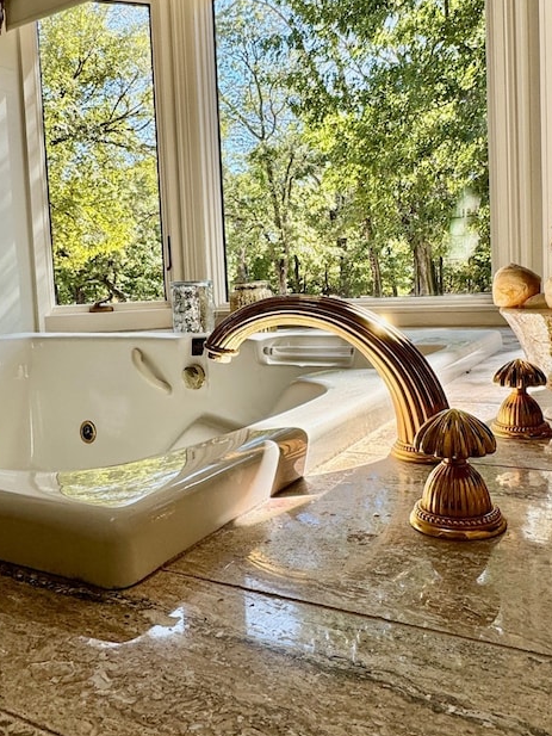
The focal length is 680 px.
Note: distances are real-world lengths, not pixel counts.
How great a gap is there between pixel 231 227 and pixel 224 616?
2.05m

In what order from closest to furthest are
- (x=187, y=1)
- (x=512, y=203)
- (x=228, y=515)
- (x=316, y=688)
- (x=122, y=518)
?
(x=316, y=688)
(x=122, y=518)
(x=228, y=515)
(x=512, y=203)
(x=187, y=1)

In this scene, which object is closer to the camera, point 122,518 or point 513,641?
point 513,641

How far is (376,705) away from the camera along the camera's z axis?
0.30 meters

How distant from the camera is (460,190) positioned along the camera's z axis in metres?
1.87

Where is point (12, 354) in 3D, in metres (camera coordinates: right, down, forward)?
(-0.79, -0.04, 2.04)

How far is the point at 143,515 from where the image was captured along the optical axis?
44 cm

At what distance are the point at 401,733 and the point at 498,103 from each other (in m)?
1.77

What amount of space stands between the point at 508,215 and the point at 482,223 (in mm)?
92

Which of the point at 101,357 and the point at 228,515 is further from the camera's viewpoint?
the point at 101,357

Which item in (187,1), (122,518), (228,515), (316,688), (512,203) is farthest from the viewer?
(187,1)

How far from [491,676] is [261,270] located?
2.02 m

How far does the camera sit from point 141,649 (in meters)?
0.36

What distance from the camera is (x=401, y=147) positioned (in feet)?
6.29

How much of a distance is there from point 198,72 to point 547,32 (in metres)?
1.17

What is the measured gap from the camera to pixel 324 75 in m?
2.03

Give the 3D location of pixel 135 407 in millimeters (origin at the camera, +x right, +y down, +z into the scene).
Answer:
(-382, 105, 1856)

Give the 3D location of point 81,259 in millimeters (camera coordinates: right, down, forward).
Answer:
(-712, -399, 2472)

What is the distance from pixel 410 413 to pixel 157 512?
32 cm

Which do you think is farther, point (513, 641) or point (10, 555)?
point (10, 555)

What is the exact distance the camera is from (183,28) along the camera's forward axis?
229cm

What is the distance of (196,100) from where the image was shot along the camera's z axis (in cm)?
229

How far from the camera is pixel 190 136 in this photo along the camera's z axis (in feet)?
7.59
